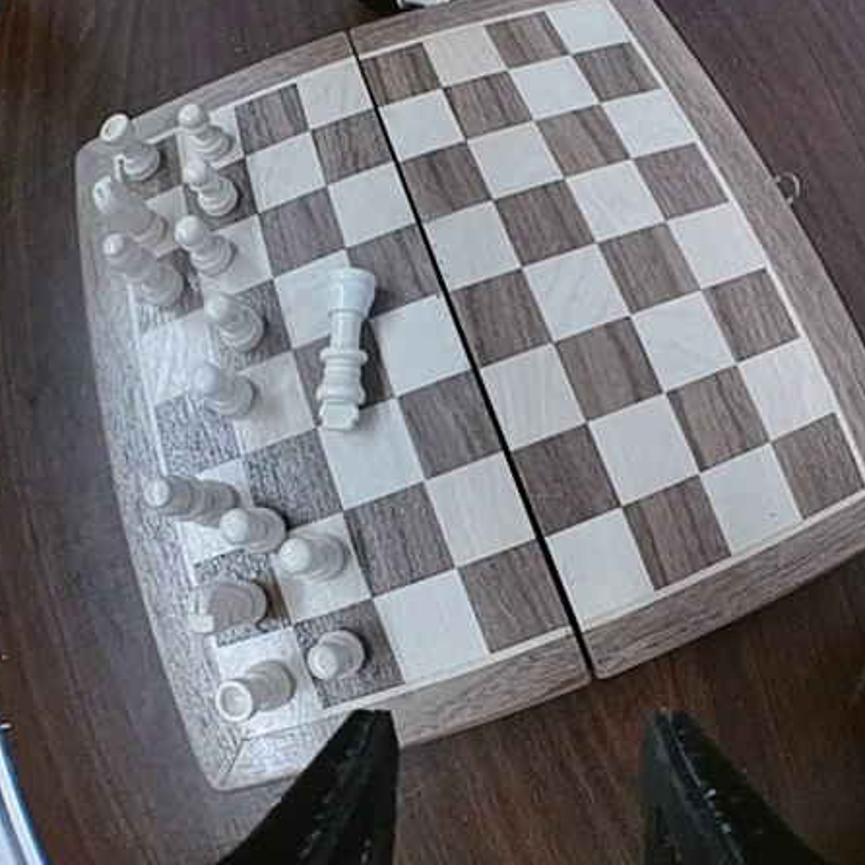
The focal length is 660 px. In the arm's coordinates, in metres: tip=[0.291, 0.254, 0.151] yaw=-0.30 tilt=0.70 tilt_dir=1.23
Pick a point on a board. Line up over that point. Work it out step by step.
Board: at (629, 433)
Spot straight below the gripper: (509, 665)
Offset right in the picture: about 0.041 m
Offset up in the picture: about 0.076 m
Picture right, in the arm's axes = (cos(yaw), sin(yaw)) = (cos(-0.30), sin(-0.30)) = (0.955, -0.296)
Picture up, in the arm's axes = (-sin(yaw), cos(yaw)) = (0.296, 0.955)
Move = offset right * picture right + offset up * picture up = 0.041 * (0.955, -0.296) + 0.076 * (0.296, 0.955) = (0.062, 0.060) m
Target = tip + move = (0.291, 0.254) + (0.062, 0.060) = (0.353, 0.314) m
Distance to move = sqrt(0.062^2 + 0.060^2) = 0.086 m
Lined up before moving (within 0.02 m)? 0.086 >= 0.02, so no
